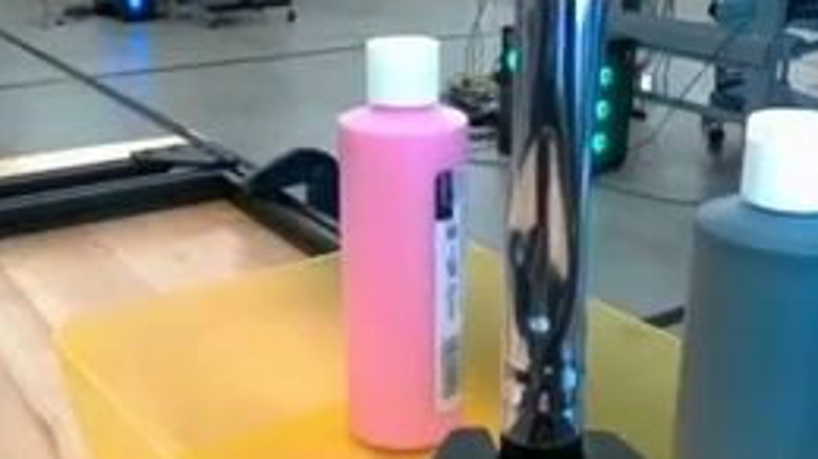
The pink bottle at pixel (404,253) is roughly 47 millimetres across.
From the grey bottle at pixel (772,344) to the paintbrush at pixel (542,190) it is 151 millimetres.
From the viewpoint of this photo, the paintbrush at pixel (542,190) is 93 millimetres away.
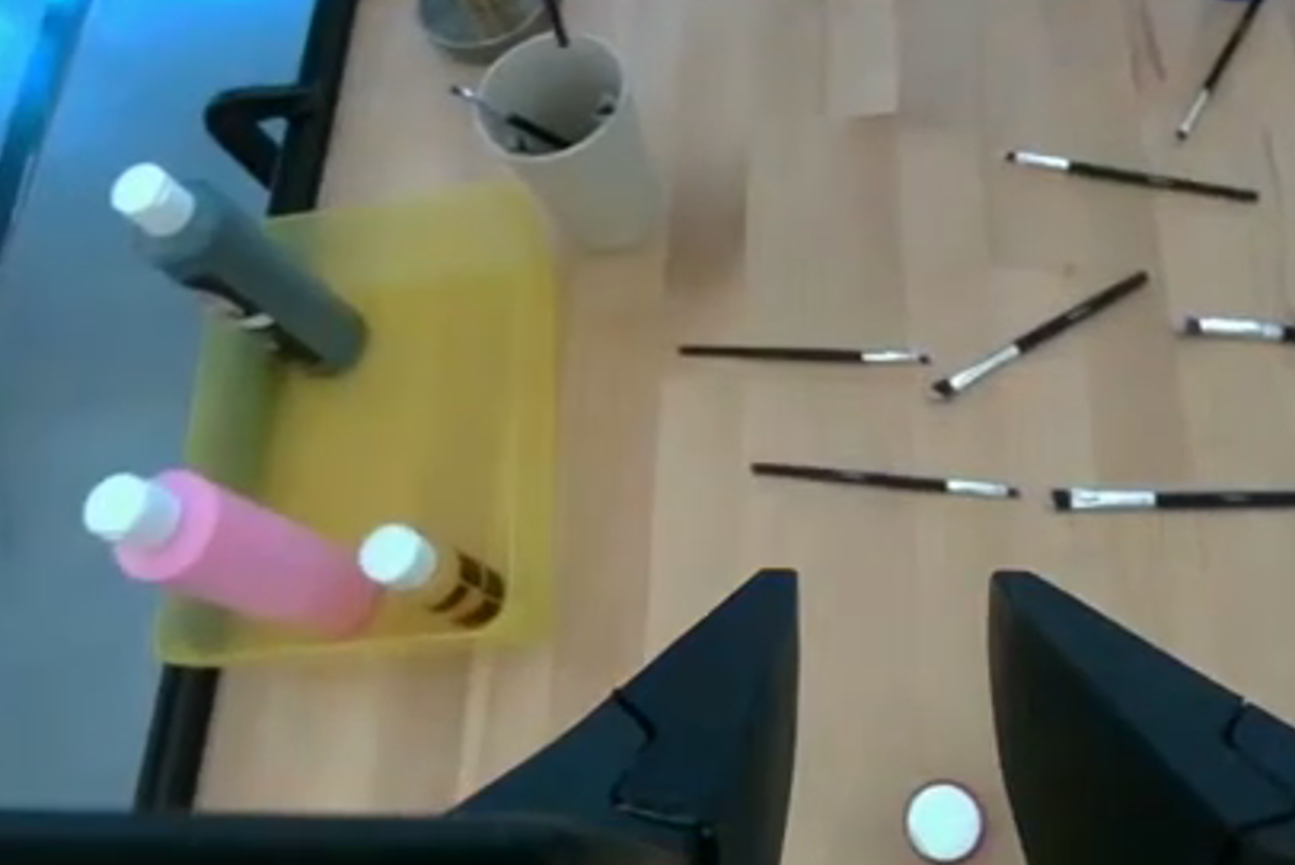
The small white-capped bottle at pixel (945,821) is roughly 30 millimetres across.
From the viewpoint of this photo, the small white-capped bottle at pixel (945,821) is 386 millimetres away.
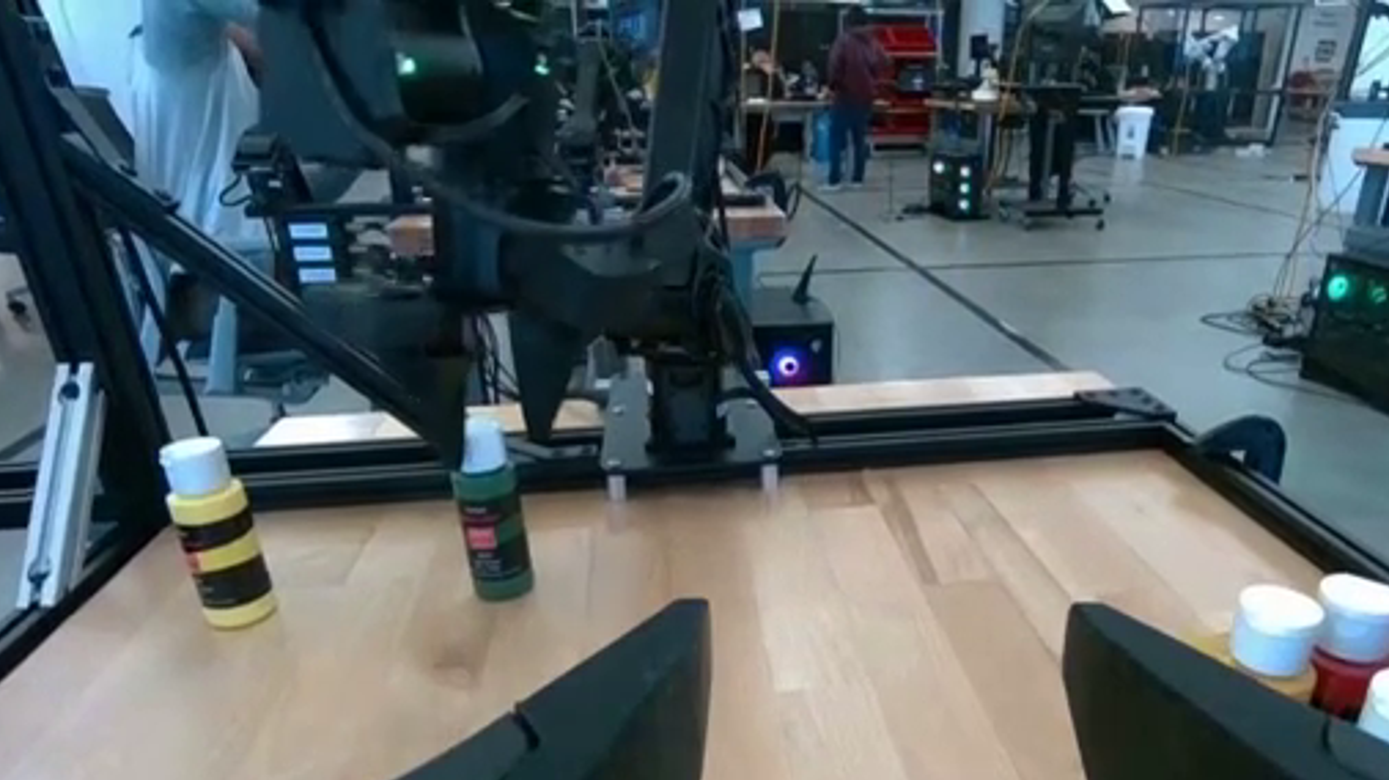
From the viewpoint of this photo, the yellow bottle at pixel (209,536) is 453 millimetres away.
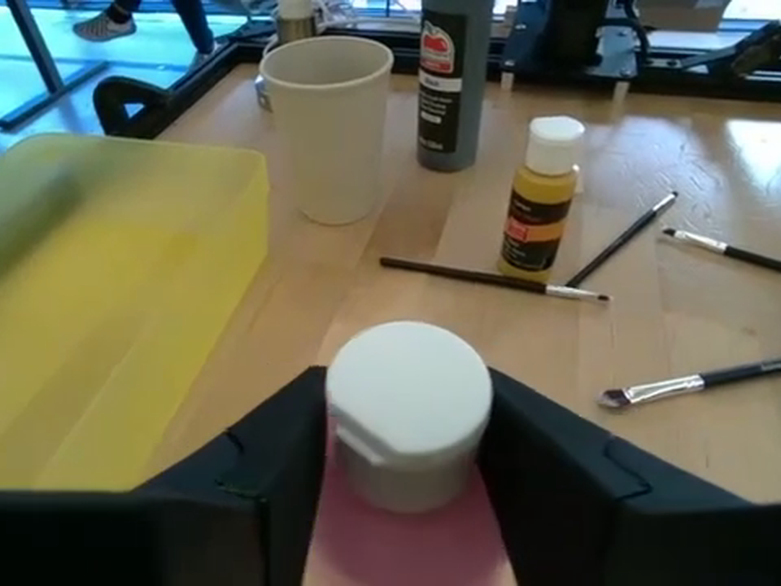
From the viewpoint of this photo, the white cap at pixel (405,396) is 87 millimetres away.
